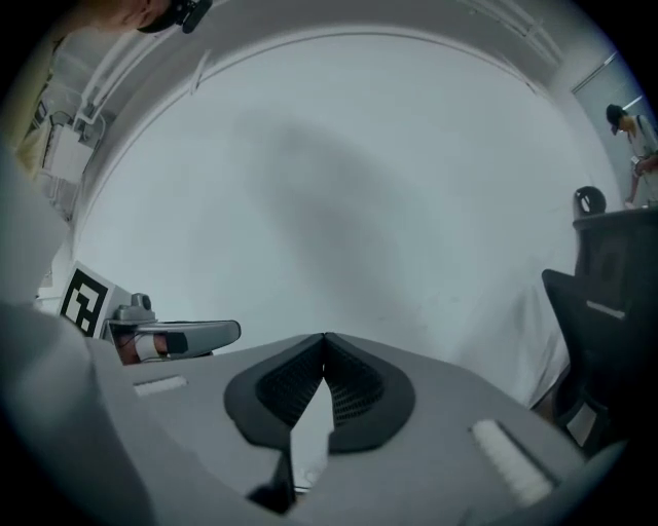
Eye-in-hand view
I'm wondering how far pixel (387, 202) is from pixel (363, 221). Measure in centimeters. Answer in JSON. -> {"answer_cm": 6.7}
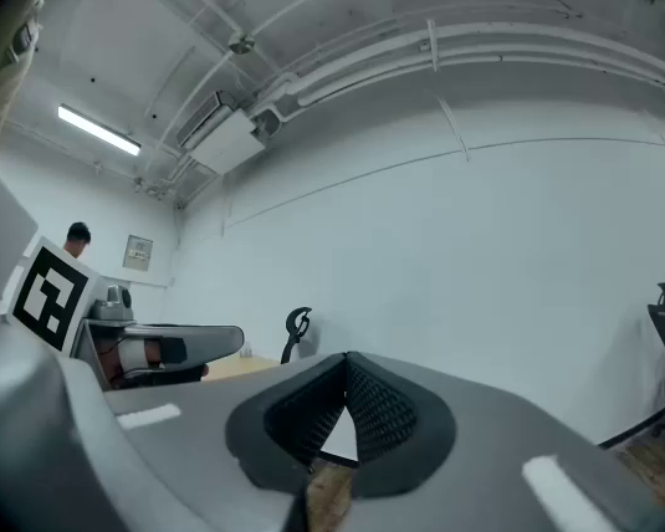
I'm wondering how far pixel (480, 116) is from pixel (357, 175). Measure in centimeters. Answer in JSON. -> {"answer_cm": 110.2}
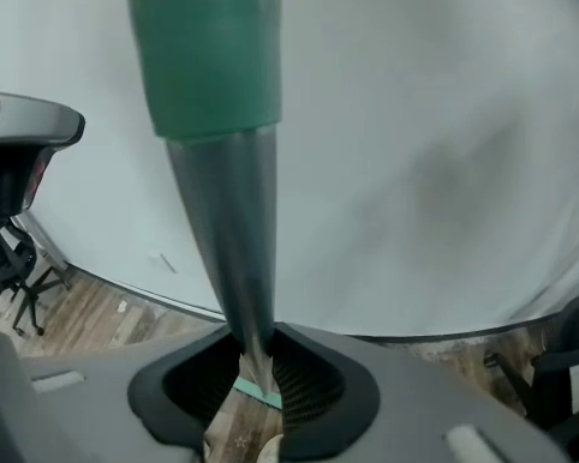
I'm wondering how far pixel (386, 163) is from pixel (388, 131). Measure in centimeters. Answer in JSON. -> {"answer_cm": 4.3}
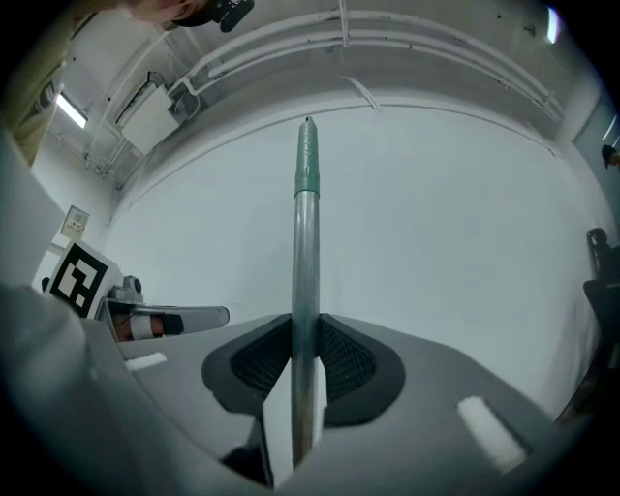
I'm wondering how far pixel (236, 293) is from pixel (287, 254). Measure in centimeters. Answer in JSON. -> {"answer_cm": 20.2}
